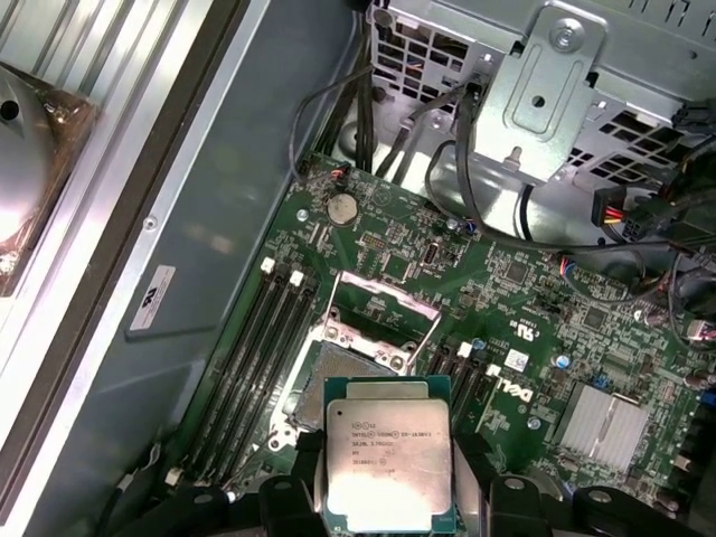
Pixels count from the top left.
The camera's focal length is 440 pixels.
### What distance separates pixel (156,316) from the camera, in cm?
19.9 centimetres

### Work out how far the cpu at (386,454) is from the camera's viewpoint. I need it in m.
0.146 metres

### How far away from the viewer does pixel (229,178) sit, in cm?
20.5 centimetres

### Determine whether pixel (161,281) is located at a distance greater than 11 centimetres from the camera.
yes

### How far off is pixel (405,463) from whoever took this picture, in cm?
14.5 centimetres

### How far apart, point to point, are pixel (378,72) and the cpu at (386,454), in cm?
24.3 centimetres

